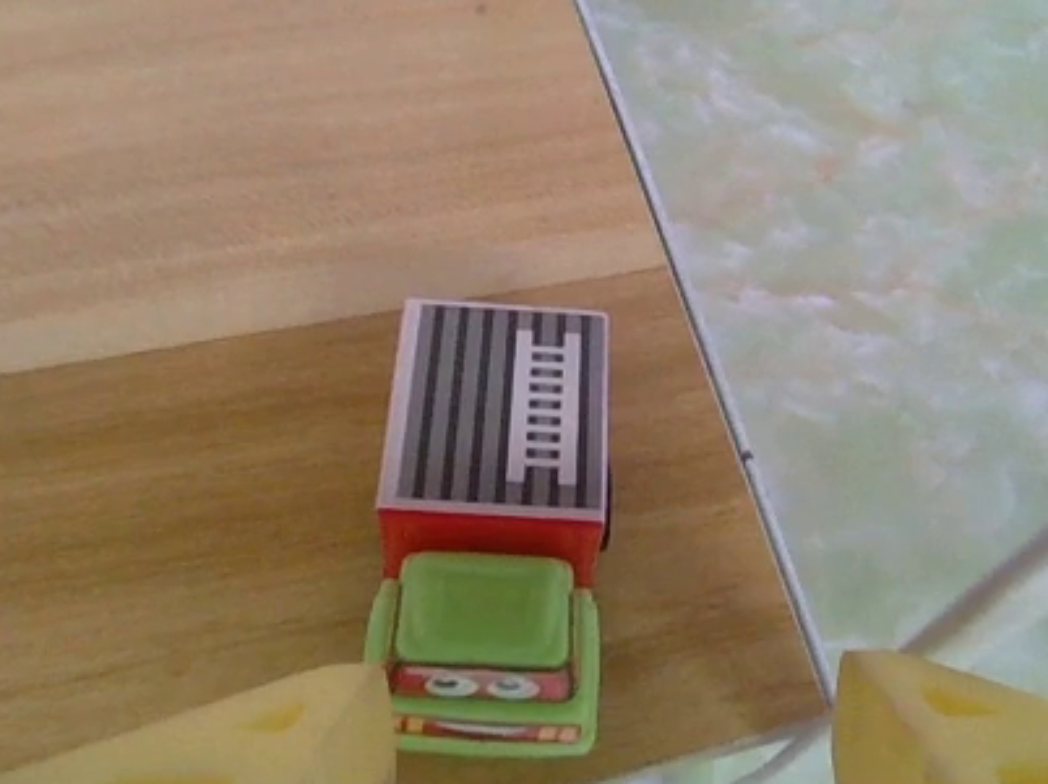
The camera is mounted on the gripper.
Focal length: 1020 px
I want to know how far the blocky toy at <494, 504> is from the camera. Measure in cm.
Close to 11.5 centimeters.
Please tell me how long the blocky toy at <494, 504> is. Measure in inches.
Around 2.2 inches long.
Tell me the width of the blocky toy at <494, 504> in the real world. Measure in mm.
Maybe 26 millimeters.
